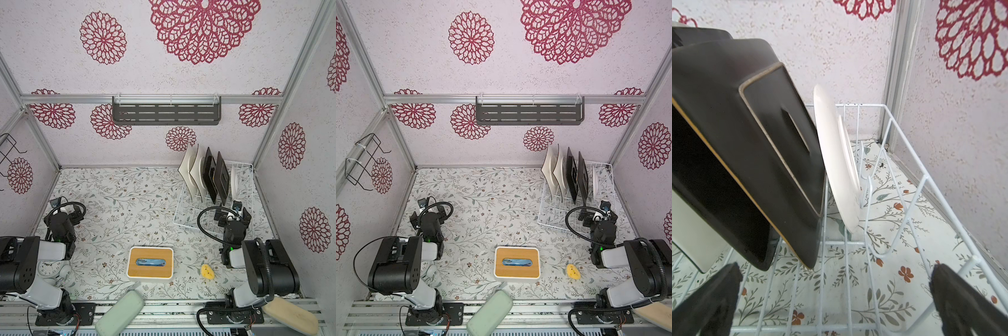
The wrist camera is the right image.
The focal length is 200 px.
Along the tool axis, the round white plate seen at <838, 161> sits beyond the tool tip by 0.106 m.
